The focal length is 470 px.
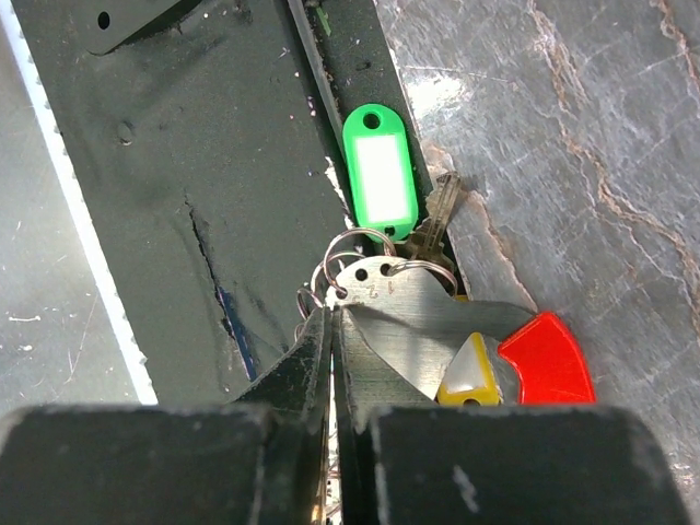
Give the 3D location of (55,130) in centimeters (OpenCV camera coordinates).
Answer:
(-12.9, -5.8, 20.1)

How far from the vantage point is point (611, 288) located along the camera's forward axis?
0.14m

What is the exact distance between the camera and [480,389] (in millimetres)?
144

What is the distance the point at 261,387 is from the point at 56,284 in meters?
0.18

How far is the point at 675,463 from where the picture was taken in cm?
13.7

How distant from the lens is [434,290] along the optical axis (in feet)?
0.47

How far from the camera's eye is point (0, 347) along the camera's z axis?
0.802 feet

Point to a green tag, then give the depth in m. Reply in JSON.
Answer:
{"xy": [382, 176], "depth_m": 0.157}

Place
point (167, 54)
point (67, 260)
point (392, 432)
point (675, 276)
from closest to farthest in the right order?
point (392, 432) < point (675, 276) < point (167, 54) < point (67, 260)

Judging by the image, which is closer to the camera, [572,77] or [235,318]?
[572,77]

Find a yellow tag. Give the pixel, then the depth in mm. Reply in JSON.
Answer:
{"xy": [468, 378], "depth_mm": 144}

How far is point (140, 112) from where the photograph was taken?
0.18 metres

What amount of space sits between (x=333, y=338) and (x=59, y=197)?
16.4cm

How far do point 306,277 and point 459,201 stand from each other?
0.195 ft

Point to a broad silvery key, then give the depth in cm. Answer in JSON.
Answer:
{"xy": [412, 323], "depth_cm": 14.7}

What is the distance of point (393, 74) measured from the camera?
152 millimetres

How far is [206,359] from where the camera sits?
0.19m

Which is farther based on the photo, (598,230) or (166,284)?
(166,284)

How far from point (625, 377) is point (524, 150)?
72 mm

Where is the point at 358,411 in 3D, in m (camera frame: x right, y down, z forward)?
(0.001, 0.023, 0.072)
